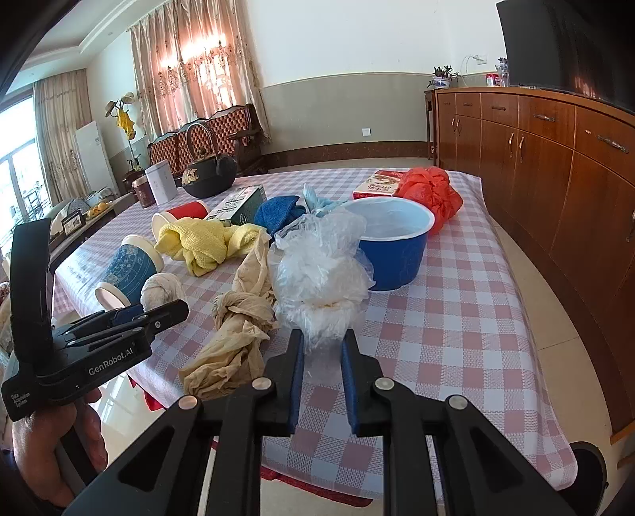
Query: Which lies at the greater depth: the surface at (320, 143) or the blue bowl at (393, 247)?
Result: the surface at (320, 143)
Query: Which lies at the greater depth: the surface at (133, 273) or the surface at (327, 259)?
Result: the surface at (133, 273)
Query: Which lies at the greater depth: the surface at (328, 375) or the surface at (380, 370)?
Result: the surface at (328, 375)
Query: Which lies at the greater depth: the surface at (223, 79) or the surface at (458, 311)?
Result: the surface at (223, 79)
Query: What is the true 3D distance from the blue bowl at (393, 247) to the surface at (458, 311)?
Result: about 7.1 centimeters
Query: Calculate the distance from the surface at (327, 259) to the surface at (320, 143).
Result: about 266.4 centimeters
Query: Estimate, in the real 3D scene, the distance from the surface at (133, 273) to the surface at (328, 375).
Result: about 23.9 centimeters
